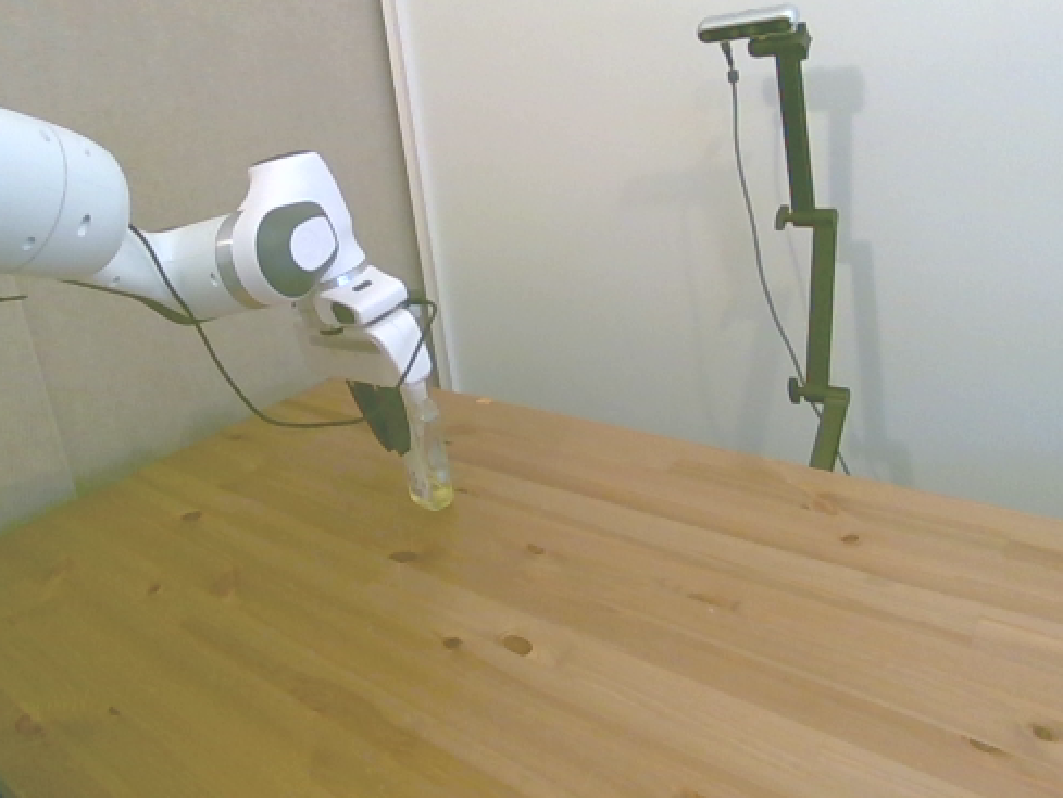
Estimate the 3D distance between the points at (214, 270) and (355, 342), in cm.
17.8
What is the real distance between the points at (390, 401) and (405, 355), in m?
0.090
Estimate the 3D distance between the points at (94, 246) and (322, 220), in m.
0.250
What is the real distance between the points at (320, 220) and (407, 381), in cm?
18.1
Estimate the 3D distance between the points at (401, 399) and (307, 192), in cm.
24.8
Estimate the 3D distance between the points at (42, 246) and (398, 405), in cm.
44.3
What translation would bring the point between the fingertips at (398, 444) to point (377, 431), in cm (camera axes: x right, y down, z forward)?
-2.4, -1.5, -0.1
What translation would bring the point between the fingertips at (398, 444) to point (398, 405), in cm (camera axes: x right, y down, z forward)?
0.3, -5.0, -3.9
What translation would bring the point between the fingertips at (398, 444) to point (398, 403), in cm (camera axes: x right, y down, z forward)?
0.4, -5.2, -3.9
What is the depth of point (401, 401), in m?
0.929
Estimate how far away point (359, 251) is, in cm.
89.1
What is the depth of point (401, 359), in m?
0.846
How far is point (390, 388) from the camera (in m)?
0.912
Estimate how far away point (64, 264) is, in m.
0.593
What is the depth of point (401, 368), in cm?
84.7
